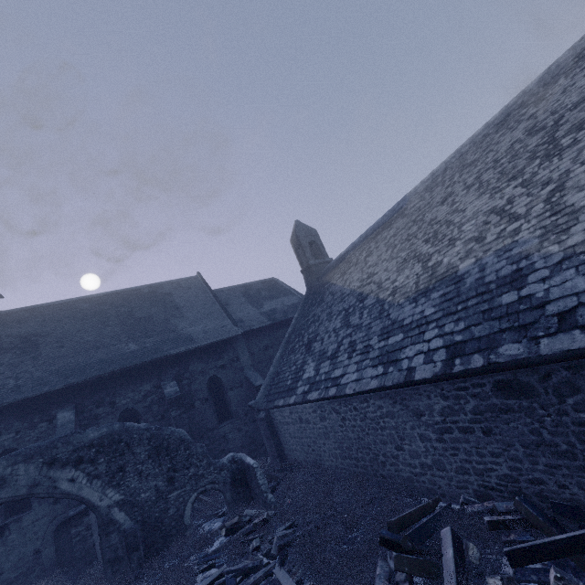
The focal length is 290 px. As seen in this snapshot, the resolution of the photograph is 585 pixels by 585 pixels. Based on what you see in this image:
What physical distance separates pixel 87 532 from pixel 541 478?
1458 centimetres

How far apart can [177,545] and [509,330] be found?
11558 mm

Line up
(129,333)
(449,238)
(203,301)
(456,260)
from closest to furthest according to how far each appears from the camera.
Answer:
(456,260)
(449,238)
(129,333)
(203,301)

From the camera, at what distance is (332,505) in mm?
8141

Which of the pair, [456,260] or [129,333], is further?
[129,333]

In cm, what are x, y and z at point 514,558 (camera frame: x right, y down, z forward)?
(332, 398, 438)

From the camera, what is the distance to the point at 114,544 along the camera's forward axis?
9039 millimetres

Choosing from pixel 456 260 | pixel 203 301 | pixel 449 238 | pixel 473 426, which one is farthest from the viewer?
pixel 203 301

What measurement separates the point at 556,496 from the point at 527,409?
1.41 metres

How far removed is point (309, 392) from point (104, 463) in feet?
23.5

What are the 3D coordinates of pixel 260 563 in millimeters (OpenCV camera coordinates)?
(-766, 6399, 6906)

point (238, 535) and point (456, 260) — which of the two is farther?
point (238, 535)

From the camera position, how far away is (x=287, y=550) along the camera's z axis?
7004 millimetres

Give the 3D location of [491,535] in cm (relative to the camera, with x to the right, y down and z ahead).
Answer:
(333, 407, 490)

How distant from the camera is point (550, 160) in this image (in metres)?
6.33

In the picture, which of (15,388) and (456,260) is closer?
(456,260)

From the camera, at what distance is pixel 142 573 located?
8.53 m

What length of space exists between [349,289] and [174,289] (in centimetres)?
1371

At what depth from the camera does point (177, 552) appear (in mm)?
9133

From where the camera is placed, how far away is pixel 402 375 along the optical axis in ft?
22.1

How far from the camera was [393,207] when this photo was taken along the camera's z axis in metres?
13.5

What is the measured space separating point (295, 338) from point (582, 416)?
12448 millimetres

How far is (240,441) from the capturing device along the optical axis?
15.7m
